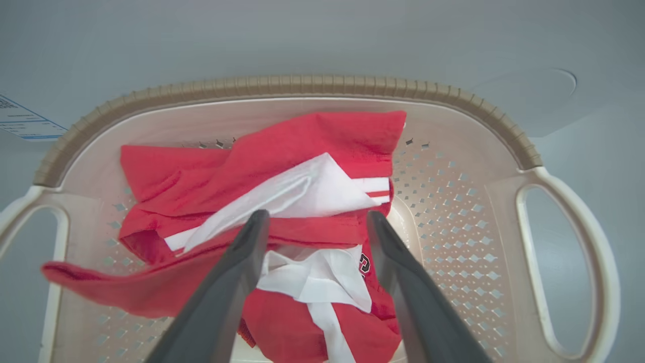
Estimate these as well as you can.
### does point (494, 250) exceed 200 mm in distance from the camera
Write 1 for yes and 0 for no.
0

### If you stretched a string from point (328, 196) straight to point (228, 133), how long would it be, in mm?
69 mm

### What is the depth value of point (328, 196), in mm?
118 mm

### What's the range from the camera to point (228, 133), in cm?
14.0 cm

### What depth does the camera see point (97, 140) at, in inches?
4.9 in

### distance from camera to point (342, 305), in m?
0.139 m

